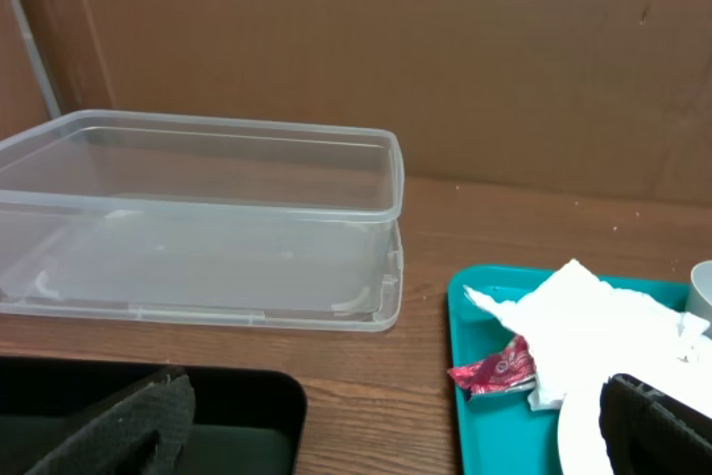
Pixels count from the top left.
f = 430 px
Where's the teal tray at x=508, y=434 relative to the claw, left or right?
right
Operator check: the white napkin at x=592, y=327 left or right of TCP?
right
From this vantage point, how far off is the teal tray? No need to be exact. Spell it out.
twenty-seven centimetres
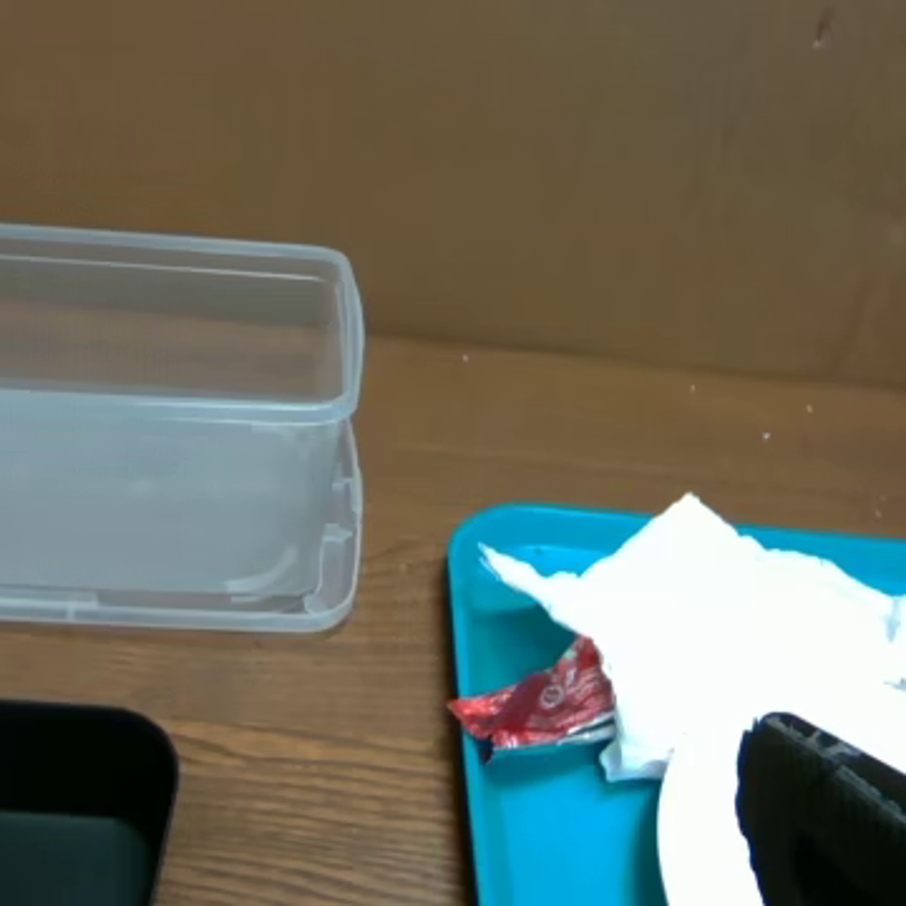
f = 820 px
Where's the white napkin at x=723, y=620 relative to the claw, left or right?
right
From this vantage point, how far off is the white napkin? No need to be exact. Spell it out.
thirty-four centimetres
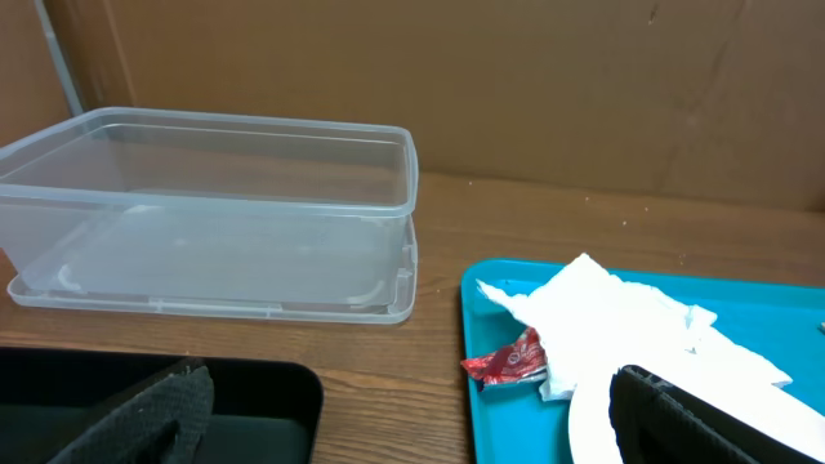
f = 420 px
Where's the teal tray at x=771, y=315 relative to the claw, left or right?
right
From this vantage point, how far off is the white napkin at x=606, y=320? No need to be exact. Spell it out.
thirty-three centimetres
